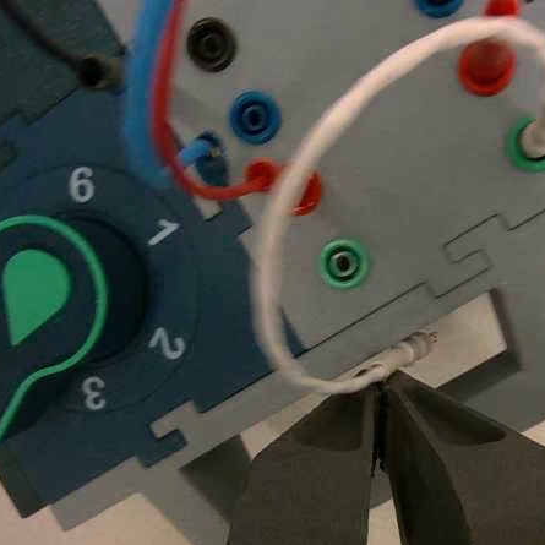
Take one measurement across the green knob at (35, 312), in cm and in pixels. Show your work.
Physical size ~ 5.3 cm
Endpoints: (28, 216), (42, 404)
Apparent size = sqrt((42 - 28)**2 + (404 - 216)**2) = 189 px
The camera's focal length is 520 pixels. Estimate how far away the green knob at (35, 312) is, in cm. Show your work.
Depth = focal length * physical size / apparent size = 520 * 5.3 / 189 = 14.6 cm
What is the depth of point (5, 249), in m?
0.137
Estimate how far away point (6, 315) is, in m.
0.138
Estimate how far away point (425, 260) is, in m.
0.139
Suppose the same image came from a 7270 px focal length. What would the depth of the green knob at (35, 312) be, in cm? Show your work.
Depth = focal length * physical size / apparent size = 7270 * 5.3 / 189 = 203.9 cm
